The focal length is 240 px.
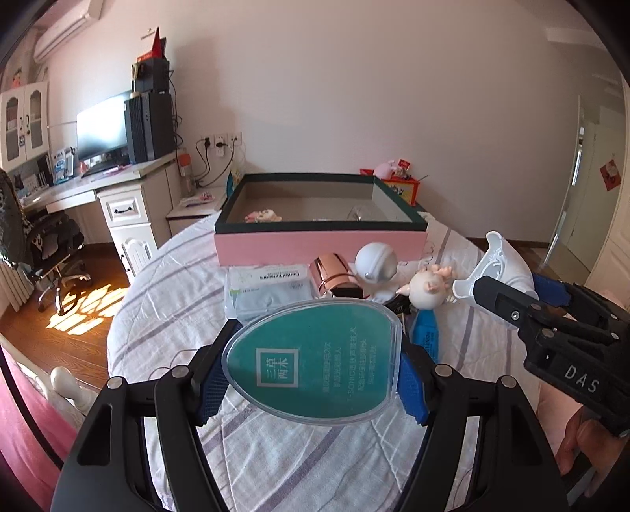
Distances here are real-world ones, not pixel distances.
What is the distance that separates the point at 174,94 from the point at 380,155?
137.6cm

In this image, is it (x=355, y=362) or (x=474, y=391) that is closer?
(x=474, y=391)

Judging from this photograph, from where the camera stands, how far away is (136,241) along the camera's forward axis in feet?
3.28

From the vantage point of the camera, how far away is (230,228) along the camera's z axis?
28.2cm

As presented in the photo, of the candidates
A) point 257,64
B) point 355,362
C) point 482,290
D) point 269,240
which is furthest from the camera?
point 257,64

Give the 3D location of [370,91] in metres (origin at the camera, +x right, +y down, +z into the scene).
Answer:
(0.373, -1.018, 1.185)

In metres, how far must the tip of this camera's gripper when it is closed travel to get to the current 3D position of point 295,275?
0.12

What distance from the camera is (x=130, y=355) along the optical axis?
17.5cm

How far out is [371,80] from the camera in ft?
3.75

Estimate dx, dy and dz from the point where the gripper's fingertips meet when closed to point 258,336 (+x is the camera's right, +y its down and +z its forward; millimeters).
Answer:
(-20, -4, -38)

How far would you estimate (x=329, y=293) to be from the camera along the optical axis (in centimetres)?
22.2

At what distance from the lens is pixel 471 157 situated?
142.9 centimetres

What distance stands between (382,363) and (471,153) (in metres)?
1.98

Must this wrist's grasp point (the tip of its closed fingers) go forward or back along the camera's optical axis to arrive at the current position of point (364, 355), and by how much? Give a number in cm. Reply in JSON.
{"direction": "back", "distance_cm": 4.0}

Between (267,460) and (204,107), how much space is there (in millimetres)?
1578

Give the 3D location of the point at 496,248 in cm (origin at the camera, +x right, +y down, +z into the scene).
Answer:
(12.1, -0.7, 12.2)

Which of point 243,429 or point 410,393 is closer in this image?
point 410,393

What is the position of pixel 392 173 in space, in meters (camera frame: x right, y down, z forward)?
(0.498, -0.513, 1.331)

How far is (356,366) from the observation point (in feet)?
0.29

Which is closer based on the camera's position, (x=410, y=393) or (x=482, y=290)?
(x=410, y=393)

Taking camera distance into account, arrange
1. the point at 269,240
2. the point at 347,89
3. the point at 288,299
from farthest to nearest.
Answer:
the point at 347,89 → the point at 269,240 → the point at 288,299

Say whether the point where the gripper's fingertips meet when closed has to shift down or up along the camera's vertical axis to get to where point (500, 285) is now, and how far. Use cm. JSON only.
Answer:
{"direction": "up", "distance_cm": 2.0}

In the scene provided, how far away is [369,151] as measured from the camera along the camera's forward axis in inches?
55.17

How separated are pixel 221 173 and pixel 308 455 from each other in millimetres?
1515

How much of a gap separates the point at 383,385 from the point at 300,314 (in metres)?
0.04

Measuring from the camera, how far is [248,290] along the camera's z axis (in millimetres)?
222

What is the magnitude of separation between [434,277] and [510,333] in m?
0.14
